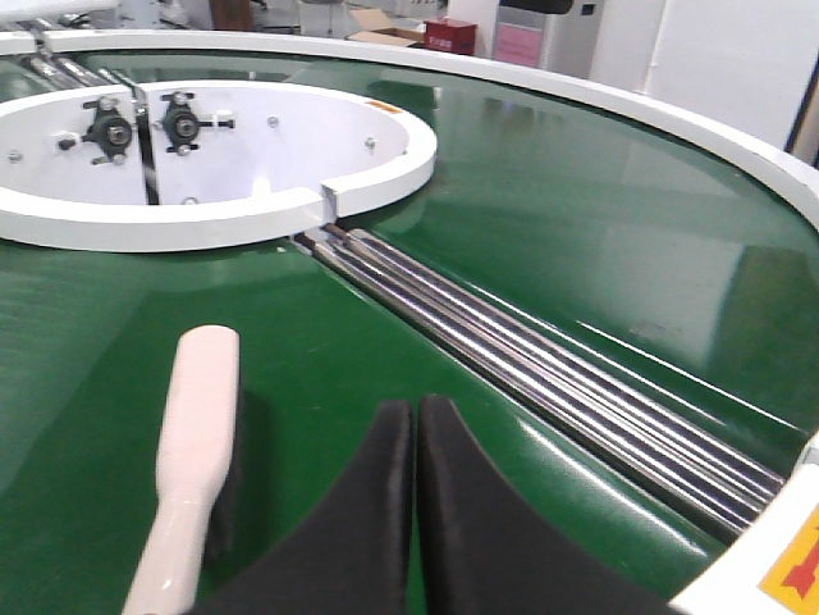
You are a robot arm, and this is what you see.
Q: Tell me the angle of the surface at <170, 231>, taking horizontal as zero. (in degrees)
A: 82
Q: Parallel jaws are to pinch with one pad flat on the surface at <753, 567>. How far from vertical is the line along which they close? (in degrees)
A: 6
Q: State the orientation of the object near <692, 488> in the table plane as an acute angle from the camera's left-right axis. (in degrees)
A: 50
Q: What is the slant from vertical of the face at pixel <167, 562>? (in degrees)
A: 76
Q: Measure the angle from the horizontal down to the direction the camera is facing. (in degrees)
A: 31
